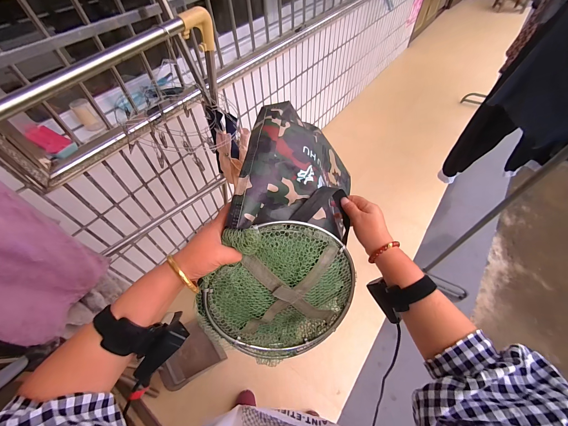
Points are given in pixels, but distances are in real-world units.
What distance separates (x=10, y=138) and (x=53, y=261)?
0.420 m

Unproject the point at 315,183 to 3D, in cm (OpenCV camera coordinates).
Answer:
(5.0, -4.7, 38.6)

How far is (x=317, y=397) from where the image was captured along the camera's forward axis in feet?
3.864

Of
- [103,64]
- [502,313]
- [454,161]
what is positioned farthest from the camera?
[502,313]

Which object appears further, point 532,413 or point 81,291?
point 81,291

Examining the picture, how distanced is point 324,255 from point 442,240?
1.909 m

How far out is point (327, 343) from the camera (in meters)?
1.269

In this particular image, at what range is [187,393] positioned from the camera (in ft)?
3.778

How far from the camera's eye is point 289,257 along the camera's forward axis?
356 mm

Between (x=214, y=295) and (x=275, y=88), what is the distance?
1.489 metres

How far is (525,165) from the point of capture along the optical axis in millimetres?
1443

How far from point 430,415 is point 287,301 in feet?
0.676

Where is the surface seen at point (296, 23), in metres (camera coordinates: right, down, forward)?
(0.075, -1.118, 1.433)

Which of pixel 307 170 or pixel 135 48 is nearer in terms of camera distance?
pixel 307 170

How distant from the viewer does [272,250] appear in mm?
353

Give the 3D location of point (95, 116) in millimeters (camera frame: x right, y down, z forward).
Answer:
(-669, -343, 862)

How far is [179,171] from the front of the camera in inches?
47.60

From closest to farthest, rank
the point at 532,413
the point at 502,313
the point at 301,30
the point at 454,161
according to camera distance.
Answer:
the point at 532,413
the point at 454,161
the point at 301,30
the point at 502,313

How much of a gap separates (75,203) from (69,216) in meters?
0.055

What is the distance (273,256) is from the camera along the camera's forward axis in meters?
0.355

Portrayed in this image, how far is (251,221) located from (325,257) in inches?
4.95

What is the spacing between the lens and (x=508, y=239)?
6.699ft

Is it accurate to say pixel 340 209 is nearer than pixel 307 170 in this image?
No
